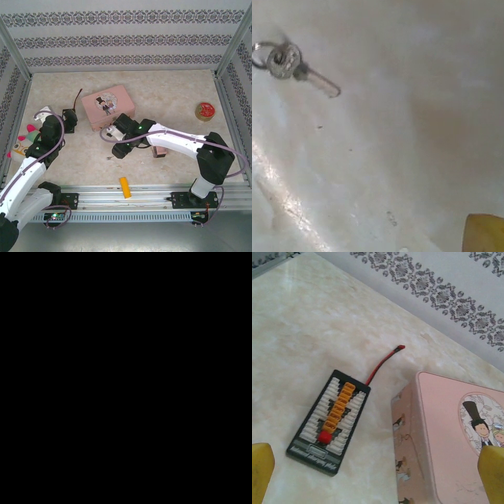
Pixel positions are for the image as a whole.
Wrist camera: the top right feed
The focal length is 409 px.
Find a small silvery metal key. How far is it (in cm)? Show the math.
Pixel: (293, 65)
Opposite edges: (255, 43), (340, 88)
Size in the image = sqrt((340 - 255)**2 + (88 - 43)**2) = 96 px
Physical size ~ 4.3 cm
Distance from the camera = focal length * physical size / size in the image = 409 * 4.3 / 96 = 18.3 cm
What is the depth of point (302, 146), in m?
0.179
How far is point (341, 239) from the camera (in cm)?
18.0
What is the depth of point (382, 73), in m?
0.172
